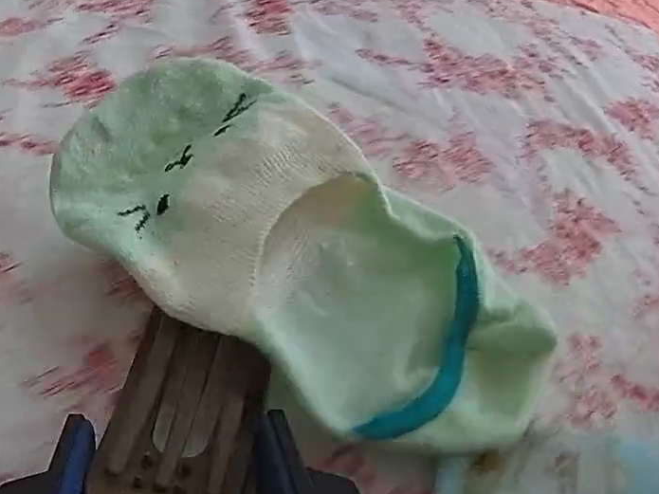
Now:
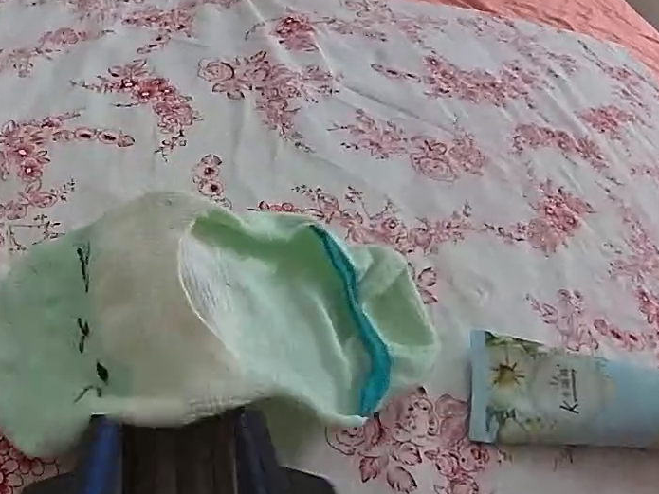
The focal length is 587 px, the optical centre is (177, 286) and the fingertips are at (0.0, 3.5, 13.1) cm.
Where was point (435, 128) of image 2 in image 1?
[427, 125]
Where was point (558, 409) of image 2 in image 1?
out of view
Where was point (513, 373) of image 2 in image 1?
[495, 459]
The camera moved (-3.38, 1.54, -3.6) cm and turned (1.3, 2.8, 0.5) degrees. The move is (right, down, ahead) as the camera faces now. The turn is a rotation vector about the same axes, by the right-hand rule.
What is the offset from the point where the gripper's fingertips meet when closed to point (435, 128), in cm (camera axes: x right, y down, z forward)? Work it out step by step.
In image 1: (427, 125)
Lens distortion: too large to triangulate
Depth by eye ≈ 24.3 cm
Right of the camera ≈ 11.8 cm
Down from the camera ≈ -7.2 cm
Offset = (right, down, depth) - fingertips = (11.8, -7.2, 24.3) - (0.0, 3.5, 13.1) = (11.8, -10.7, 11.2) cm
Would the fingertips close on that exact spot? no
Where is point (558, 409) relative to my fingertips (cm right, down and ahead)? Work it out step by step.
In image 1: out of view, so can't triangulate
Depth by eye ≈ 14.4 cm
Right of the camera ≈ 11.3 cm
Down from the camera ≈ 3.6 cm
Offset = (right, down, depth) - fingertips = (11.3, 3.6, 14.4) - (0.0, 3.5, 13.1) = (11.3, 0.1, 1.3) cm
Would the fingertips close on that exact spot? no
